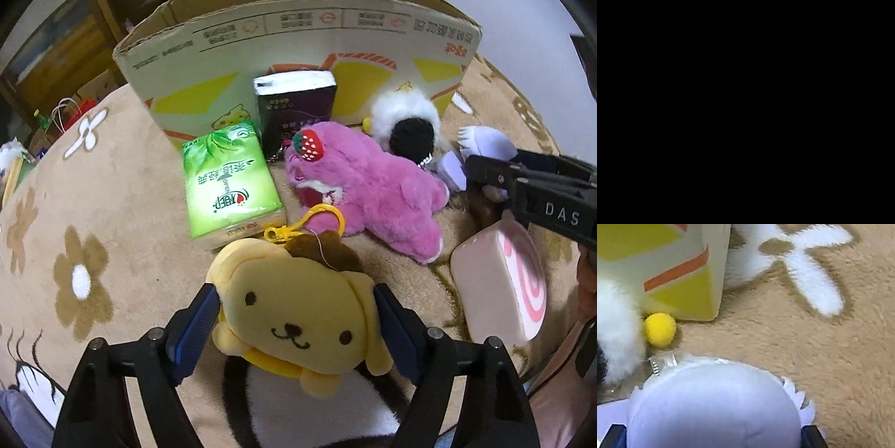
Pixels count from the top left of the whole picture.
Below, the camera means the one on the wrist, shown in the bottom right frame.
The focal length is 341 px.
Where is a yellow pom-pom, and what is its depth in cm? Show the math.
Position in the image: (661, 329)
Edge pixels: (659, 313), (659, 349)
Size in pixels = 349 - 313 = 36 px
Actual size ≈ 1.7 cm
Distance = focal length · actual size / size in pixels = 341 · 1.7 / 36 = 16.1 cm
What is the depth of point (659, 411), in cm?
9.6
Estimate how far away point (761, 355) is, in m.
0.159
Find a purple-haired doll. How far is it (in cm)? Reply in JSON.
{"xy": [710, 415], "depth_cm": 9.3}
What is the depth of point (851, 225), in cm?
18.8
